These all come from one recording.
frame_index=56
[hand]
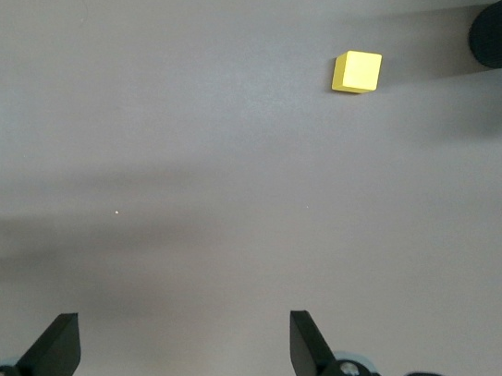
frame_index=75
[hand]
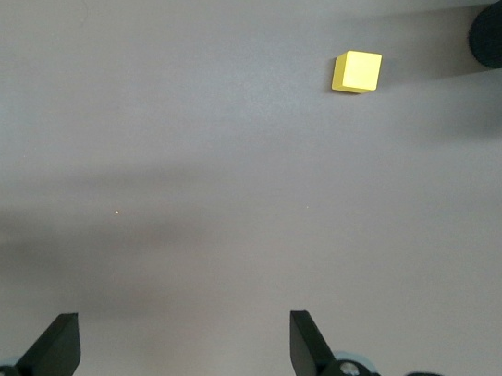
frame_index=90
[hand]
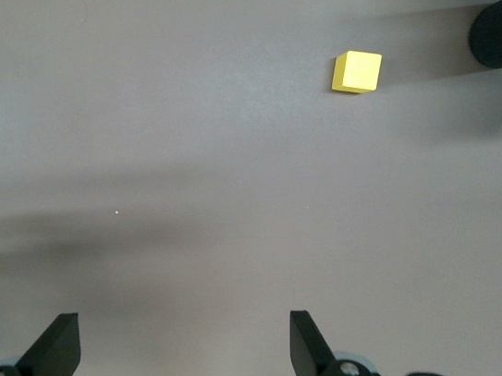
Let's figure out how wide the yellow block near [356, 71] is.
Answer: 0.06 meters
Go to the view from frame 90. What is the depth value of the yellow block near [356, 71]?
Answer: 0.50 meters
